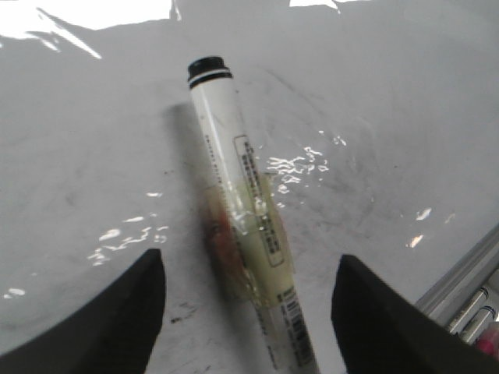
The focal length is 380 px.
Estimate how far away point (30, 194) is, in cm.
11.4
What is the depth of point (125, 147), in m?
0.132
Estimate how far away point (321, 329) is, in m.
0.167
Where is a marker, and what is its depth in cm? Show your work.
Location: (248, 209)
Edges: (229, 226), (276, 210)
Apparent size = √((276 - 229)² + (226 - 210)²) = 50 px
Real size ≈ 1.5 cm
Distance from the camera = focal length · real size / apparent size = 380 · 1.5 / 50 = 11.4 cm
